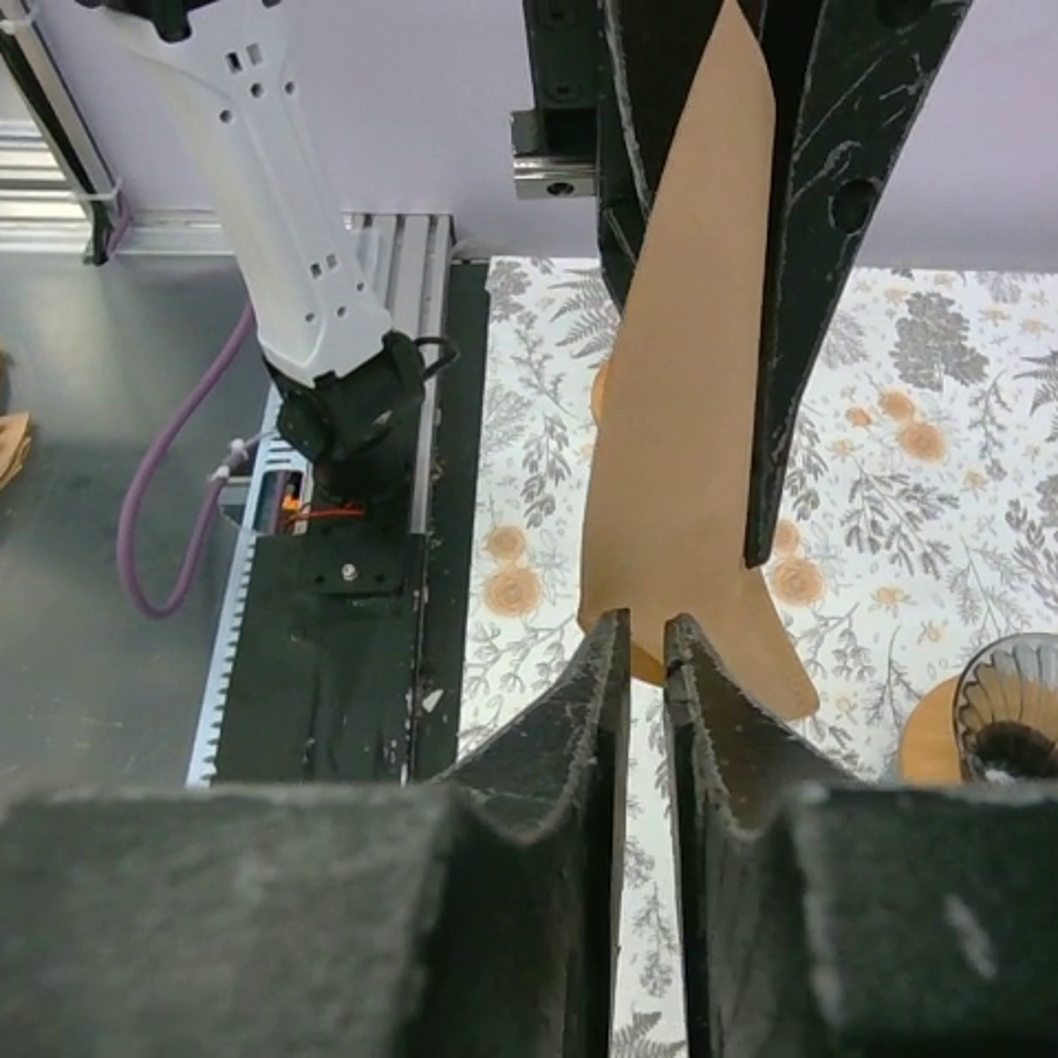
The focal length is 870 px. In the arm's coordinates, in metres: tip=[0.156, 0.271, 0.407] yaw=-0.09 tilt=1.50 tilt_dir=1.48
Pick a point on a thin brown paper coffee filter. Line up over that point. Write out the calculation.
Thin brown paper coffee filter: pixel (668, 486)
Going straight down, the gripper lands at: (576, 980)
Error right in the image: about 0.004 m
Error up in the image: about 0.024 m
Image right, in the arm's axes = (cos(yaw), sin(yaw)) = (cos(-0.09), sin(-0.09)) = (0.996, -0.090)
Image up, in the arm's axes = (-sin(yaw), cos(yaw)) = (0.090, 0.996)
Move = error right * image right + error up * image up = 0.004 * (0.996, -0.090) + 0.024 * (0.090, 0.996) = (0.006, 0.024) m
New position = tip + move = (0.156, 0.271) + (0.006, 0.024) = (0.162, 0.295) m
Distance to move = sqrt(0.006^2 + 0.024^2) = 0.025 m
Lined up to begin with (within 0.02 m)? 0.025 >= 0.02, so no
